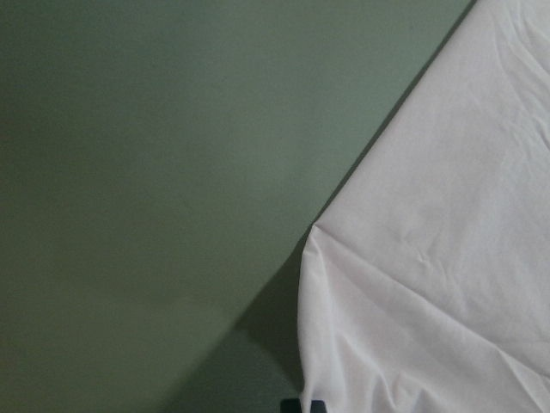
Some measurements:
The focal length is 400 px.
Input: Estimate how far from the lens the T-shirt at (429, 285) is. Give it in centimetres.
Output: 22.1 cm
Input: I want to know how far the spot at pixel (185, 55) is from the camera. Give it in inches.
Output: 8.5 in
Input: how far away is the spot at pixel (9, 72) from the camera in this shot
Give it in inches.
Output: 8.0 in
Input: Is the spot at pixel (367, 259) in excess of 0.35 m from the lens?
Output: no
